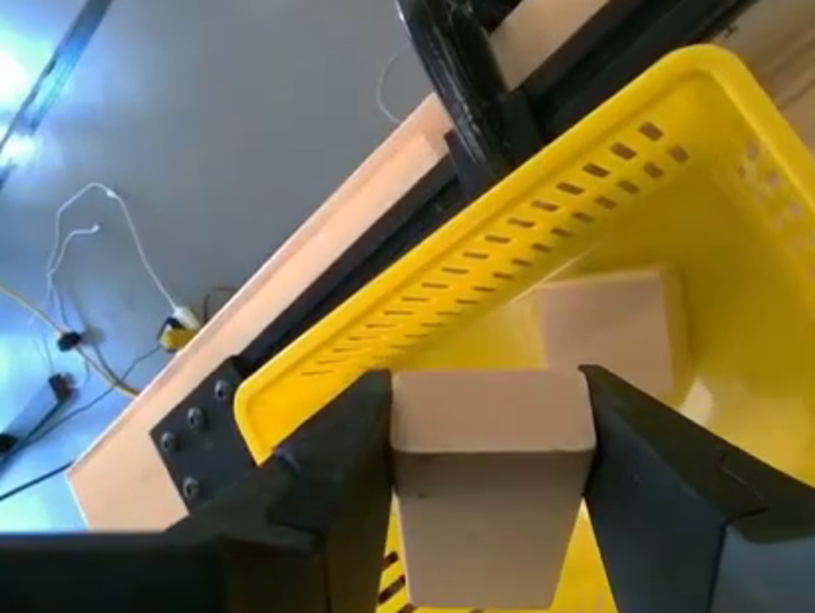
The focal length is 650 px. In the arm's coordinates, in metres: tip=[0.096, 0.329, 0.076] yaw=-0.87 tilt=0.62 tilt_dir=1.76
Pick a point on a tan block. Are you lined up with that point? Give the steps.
Tan block: pixel (486, 484)
Spot straight below the gripper: (485, 403)
Gap right in the picture: about 0.006 m
Gap up in the picture: about -0.009 m
Picture right, in the arm's axes = (cos(yaw), sin(yaw)) = (cos(-0.87), sin(-0.87)) = (0.645, -0.764)
Picture up, in the arm's axes = (-sin(yaw), cos(yaw)) = (0.764, 0.645)
Move = gap right * picture right + gap up * picture up = 0.006 * (0.645, -0.764) + (-0.009) * (0.764, 0.645) = (-0.003, -0.010) m
Target = tip + move = (0.096, 0.329) + (-0.003, -0.010) = (0.093, 0.319) m
Length of the move = sqrt((-0.003)^2 + (-0.010)^2) = 0.010 m
Lined up (within 0.02 m)? 0.010 < 0.02, so yes
